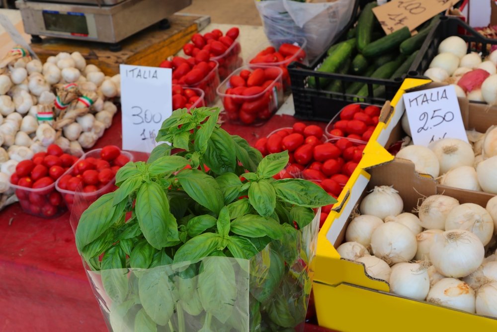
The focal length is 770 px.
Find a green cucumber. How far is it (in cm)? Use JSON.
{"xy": [386, 43], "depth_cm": 191.2}
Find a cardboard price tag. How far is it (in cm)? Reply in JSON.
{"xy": [144, 104], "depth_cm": 171.2}
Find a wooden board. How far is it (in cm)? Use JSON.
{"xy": [132, 46], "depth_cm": 210.0}
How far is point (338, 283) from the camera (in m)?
1.202
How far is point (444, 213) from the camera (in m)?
1.329
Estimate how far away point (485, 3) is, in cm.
199.0
